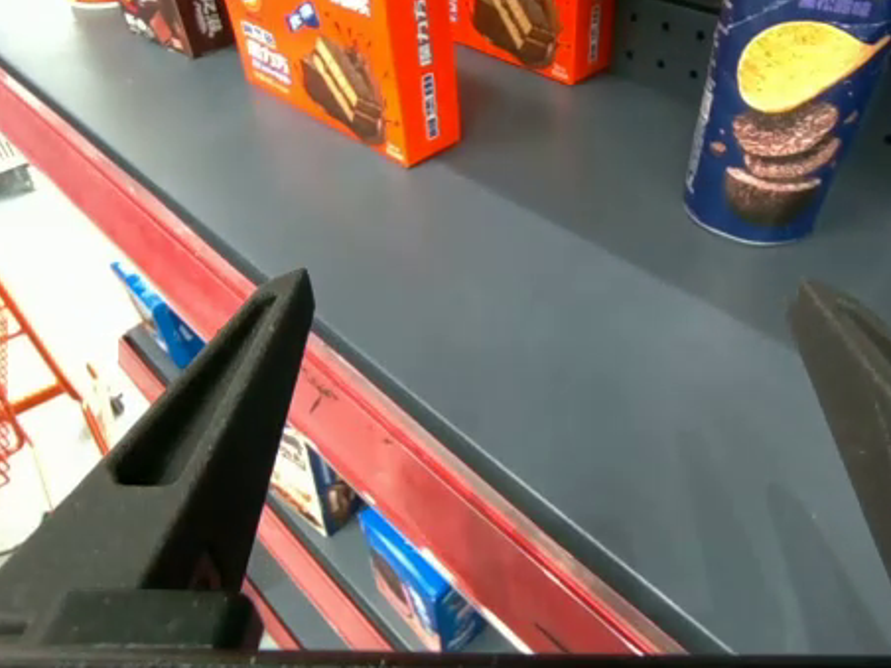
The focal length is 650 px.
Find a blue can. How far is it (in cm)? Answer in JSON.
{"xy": [813, 14], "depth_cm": 26.6}
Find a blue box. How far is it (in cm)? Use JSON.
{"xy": [444, 619], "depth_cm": 54.0}
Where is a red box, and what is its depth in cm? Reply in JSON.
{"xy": [340, 18], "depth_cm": 35.8}
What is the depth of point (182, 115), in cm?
43.6
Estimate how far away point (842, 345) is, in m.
0.109
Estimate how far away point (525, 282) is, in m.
0.323
